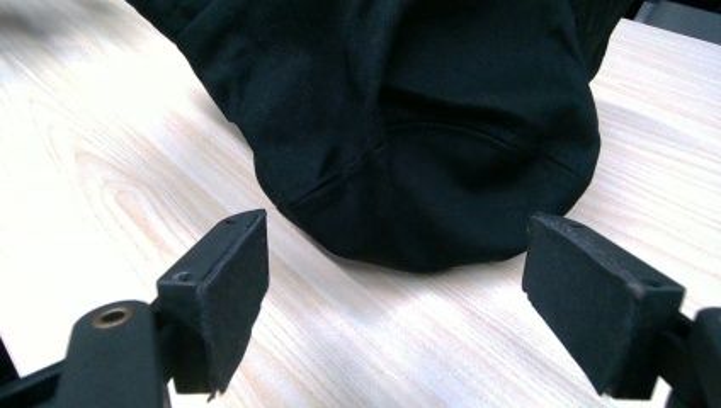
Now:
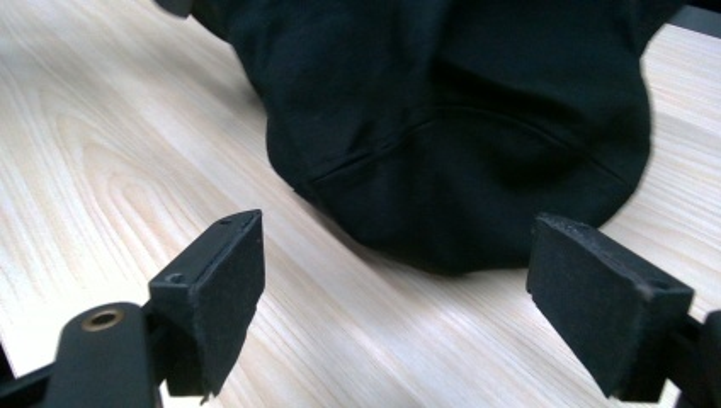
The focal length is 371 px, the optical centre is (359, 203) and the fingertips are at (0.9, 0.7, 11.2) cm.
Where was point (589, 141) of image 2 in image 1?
[538, 142]
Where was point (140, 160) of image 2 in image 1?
[131, 167]
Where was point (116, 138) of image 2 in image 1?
[107, 147]
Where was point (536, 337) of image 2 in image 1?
[511, 324]
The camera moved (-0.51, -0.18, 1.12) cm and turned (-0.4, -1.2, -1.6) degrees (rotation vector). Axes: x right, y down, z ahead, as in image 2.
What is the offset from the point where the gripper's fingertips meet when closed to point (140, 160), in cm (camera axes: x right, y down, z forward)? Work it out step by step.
In image 1: (131, 167)
Lens distortion: small
Corrected for the turn = (131, 167) rotated by (0.4, 1.2, 1.6) degrees = (143, 159)
Shift in x = 143 - 140 = 3 px, too small to triangulate
Depth by eye ≈ 21.9 cm
Right of the camera ≈ -13.1 cm
Down from the camera ≈ -2.6 cm
From the fingertips = (right, down, depth) - fingertips = (-13.1, -2.6, 21.9) - (0.9, 0.7, 11.2) = (-14.0, -3.3, 10.7) cm
Is that point where the fingertips would close? no
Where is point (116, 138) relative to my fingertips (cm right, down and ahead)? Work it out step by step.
In image 1: (107, 147)
Lens distortion: small
Corrected for the turn = (107, 147) rotated by (0.4, 1.2, 1.6) degrees = (120, 138)
Shift in x = 120 - 116 = 4 px, too small to triangulate
Depth by eye ≈ 23.2 cm
Right of the camera ≈ -15.4 cm
Down from the camera ≈ -4.1 cm
From the fingertips = (right, down, depth) - fingertips = (-15.4, -4.1, 23.2) - (0.9, 0.7, 11.2) = (-16.3, -4.8, 12.0) cm
Is that point where the fingertips would close? no
